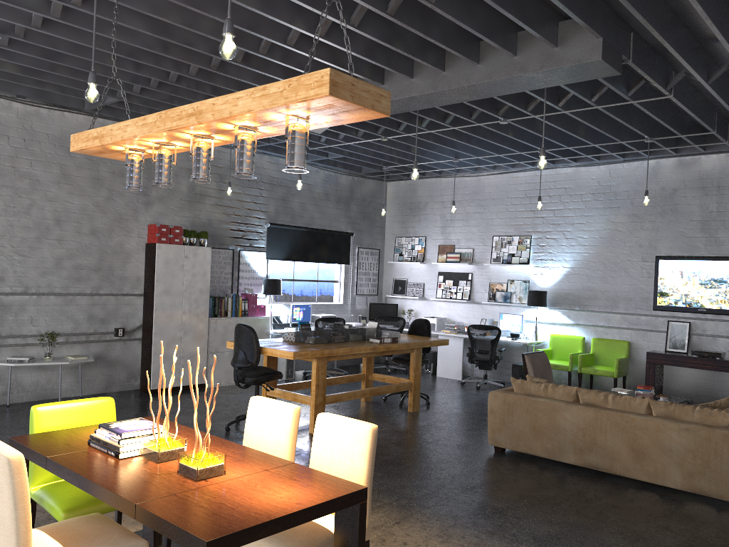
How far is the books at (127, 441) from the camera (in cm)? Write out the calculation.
Edges: (91, 434), (154, 436)
Actual size: about 32.6 cm
Size in pixels = sqrt((154 - 91)^2 + (436 - 434)^2) = 63 px
Focal length: about 630 px
Depth = focal length * actual size / size in pixels = 630 * 32.6 / 63 = 326.0 cm
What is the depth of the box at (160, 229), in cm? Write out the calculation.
Edges: (147, 229), (169, 229)
Actual size: about 30.6 cm
Size in pixels = 169 - 147 = 22 px
Depth = focal length * actual size / size in pixels = 630 * 30.6 / 22 = 876.3 cm
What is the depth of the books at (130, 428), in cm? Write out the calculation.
Edges: (98, 431), (153, 423)
Actual size: about 29.1 cm
Size in pixels = sqrt((153 - 98)^2 + (431 - 423)^2) = 56 px
Depth = focal length * actual size / size in pixels = 630 * 29.1 / 56 = 327.4 cm
